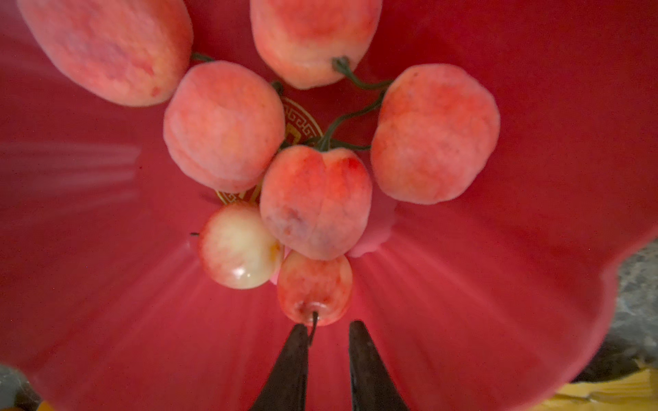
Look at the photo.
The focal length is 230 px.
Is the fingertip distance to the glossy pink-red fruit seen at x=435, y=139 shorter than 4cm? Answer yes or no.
No

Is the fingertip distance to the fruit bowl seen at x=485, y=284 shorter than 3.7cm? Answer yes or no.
No

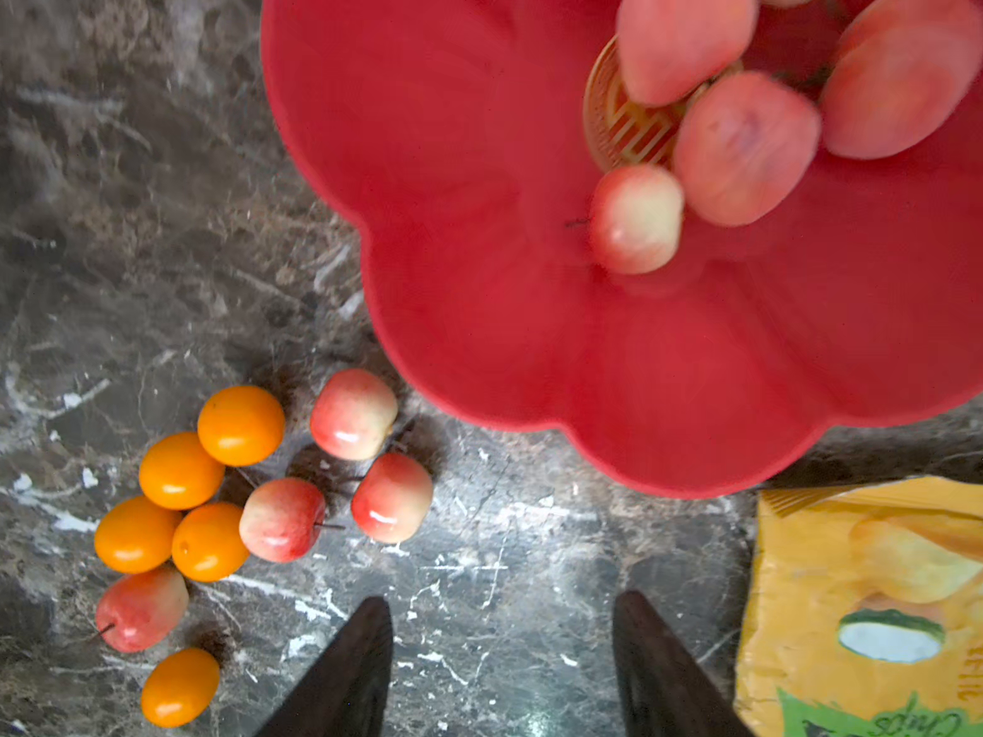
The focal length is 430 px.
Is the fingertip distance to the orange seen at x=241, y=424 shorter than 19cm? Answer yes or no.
Yes

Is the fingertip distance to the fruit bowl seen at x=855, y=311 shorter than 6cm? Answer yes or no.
No

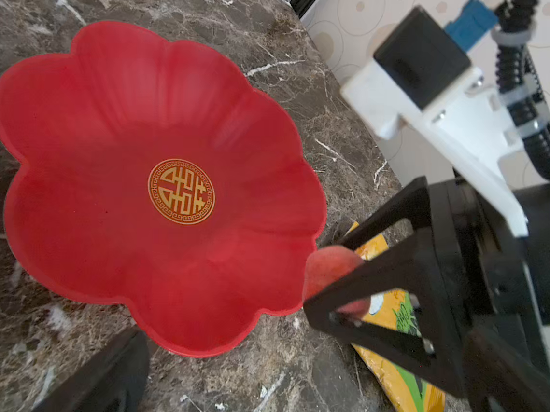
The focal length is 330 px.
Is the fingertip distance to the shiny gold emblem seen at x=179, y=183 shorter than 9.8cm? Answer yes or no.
No

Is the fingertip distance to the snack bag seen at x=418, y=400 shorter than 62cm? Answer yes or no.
Yes

